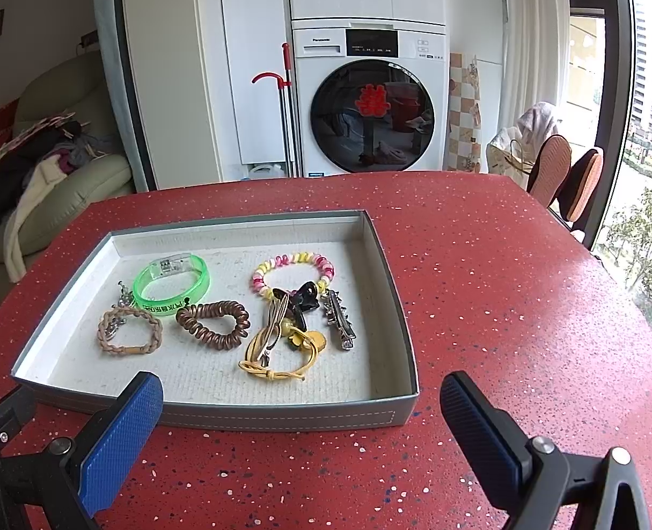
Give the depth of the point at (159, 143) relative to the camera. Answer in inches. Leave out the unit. 39.1
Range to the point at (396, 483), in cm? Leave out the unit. 15.2
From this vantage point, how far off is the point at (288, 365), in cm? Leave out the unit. 21.8
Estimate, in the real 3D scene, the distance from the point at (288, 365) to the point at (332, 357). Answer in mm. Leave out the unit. 31
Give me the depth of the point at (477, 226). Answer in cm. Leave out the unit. 37.5
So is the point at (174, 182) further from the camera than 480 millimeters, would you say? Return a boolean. True
